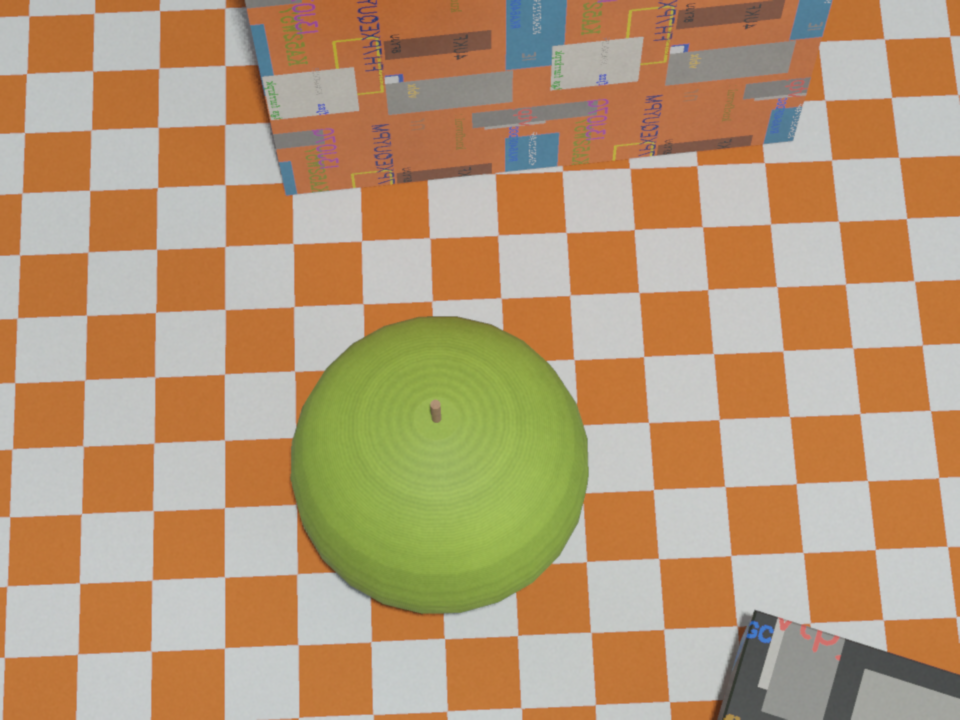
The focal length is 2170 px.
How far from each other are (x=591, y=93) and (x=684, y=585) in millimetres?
139

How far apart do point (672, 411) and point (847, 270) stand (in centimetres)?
6.8

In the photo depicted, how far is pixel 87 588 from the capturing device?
602 millimetres

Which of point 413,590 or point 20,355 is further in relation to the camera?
point 20,355

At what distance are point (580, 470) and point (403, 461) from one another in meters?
0.050

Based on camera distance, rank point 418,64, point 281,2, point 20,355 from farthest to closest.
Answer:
1. point 20,355
2. point 418,64
3. point 281,2

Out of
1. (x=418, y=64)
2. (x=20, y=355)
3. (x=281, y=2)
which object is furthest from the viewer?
(x=20, y=355)

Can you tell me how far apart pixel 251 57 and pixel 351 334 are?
0.097 metres

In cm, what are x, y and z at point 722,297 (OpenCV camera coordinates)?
(7.1, -1.8, 63.2)

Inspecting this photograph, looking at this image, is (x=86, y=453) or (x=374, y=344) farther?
(x=86, y=453)

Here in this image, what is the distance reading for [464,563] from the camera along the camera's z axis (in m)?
0.545

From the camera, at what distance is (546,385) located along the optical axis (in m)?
0.558

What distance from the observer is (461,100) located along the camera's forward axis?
1.974 ft

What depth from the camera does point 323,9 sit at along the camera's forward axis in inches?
21.59

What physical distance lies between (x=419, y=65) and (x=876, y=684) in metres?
0.201

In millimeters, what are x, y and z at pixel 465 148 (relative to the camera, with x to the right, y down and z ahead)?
(-4, -61, 629)

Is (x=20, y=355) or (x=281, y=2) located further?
(x=20, y=355)

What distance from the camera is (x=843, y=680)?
1.821ft

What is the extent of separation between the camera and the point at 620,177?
64.7 cm

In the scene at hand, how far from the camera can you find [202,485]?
613 millimetres

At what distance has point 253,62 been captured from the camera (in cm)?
66.2

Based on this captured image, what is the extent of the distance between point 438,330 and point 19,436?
137 mm

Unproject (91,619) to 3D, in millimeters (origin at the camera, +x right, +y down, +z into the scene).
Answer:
(-107, 72, 599)
